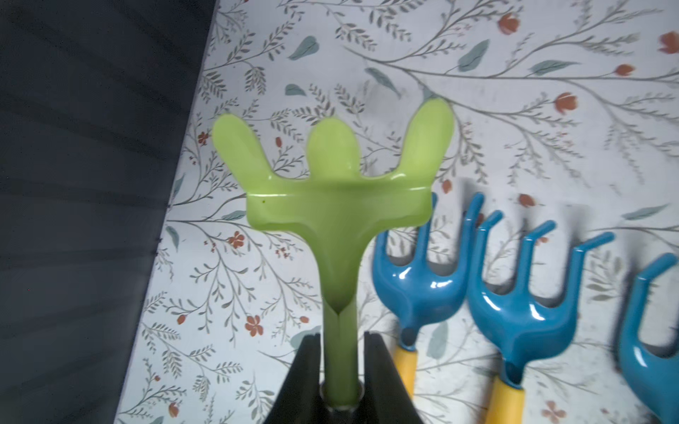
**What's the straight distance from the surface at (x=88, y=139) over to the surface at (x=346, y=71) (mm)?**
246 mm.

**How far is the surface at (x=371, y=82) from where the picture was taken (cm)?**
21.2 cm.

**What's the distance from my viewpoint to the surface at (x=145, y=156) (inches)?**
10.7 in.

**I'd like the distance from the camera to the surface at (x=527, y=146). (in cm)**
18.3 cm.

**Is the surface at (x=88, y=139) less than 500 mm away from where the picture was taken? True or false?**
True.

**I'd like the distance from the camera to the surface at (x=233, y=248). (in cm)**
22.9 cm.

